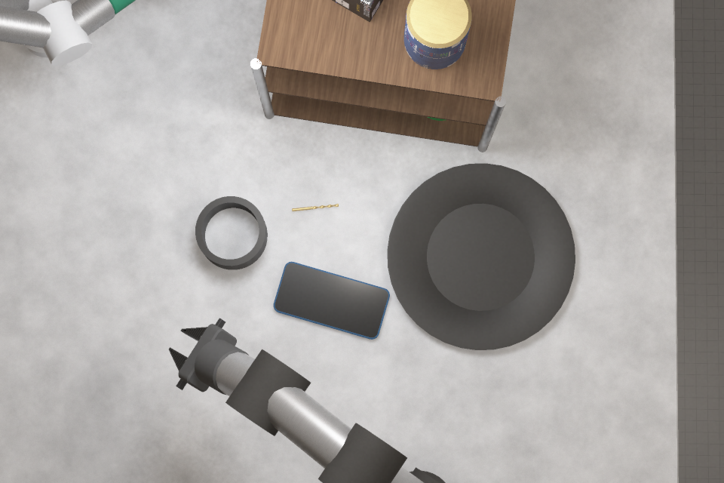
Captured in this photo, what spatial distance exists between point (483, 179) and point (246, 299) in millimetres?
358

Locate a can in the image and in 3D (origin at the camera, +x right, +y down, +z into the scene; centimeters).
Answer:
(437, 32), at (8.4, -23.5, 183.5)

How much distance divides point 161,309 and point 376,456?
0.537 metres

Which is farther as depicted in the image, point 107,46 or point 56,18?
point 107,46

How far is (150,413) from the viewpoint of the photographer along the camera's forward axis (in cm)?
217.8

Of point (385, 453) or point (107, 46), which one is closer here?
point (385, 453)

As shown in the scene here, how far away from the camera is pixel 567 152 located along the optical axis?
222.5cm

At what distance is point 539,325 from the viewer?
218.0 cm

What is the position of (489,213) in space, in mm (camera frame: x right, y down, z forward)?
(173, -38, 2210)

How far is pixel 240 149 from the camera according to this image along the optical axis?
222.5 cm

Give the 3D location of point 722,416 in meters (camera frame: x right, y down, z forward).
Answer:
(0.678, 0.328, 3.067)

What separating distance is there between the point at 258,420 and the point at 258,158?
1.615 feet

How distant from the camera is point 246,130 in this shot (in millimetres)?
2228

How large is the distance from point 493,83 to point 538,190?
11.86 inches

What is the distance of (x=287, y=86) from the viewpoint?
2.085 m

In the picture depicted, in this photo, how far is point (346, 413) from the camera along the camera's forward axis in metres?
2.178

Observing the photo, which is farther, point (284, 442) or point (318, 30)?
point (284, 442)

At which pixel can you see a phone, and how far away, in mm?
[331,300], 2190 mm

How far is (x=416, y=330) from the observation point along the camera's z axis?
86.34 inches
